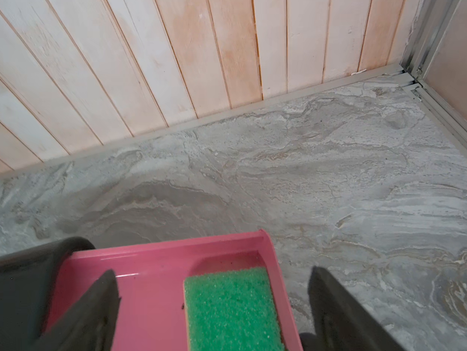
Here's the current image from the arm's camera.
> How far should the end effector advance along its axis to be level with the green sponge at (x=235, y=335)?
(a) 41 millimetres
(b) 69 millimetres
a
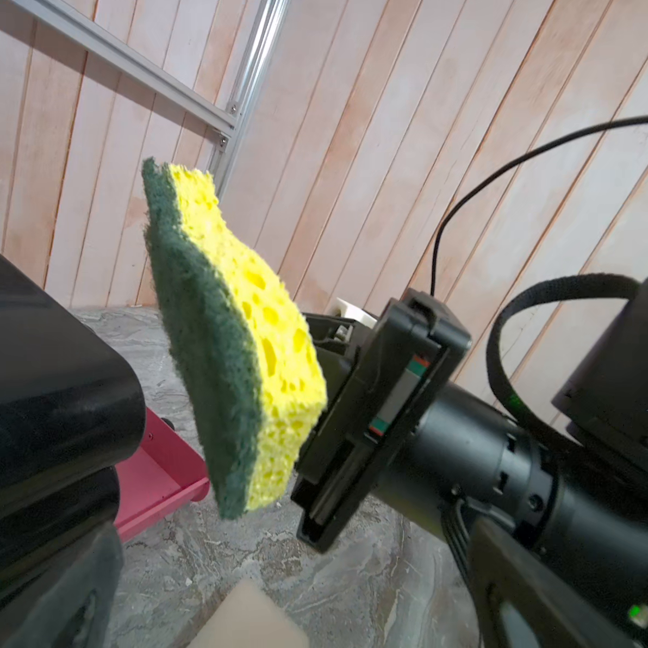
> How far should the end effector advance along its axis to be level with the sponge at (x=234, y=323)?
15 millimetres
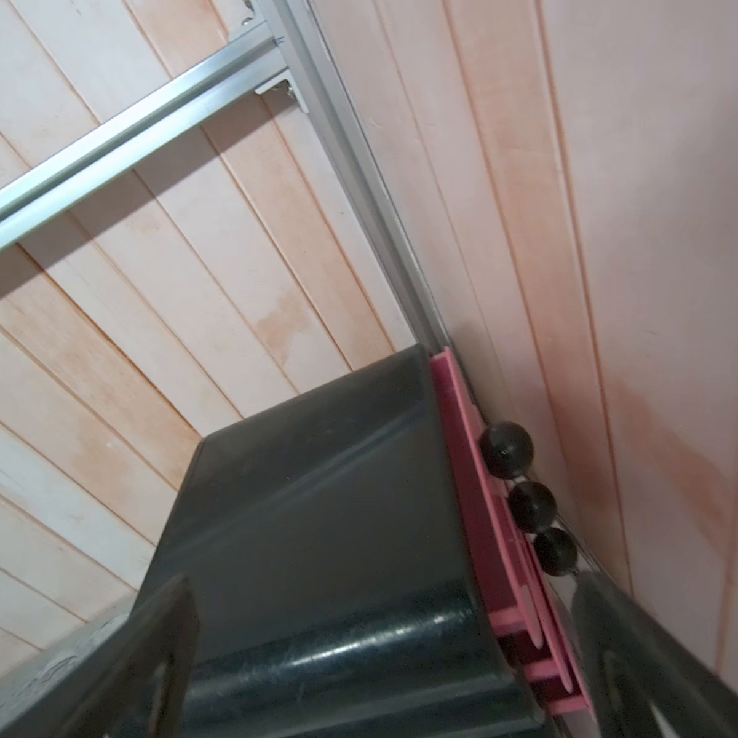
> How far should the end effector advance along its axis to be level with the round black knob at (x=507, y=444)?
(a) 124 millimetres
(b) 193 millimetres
a
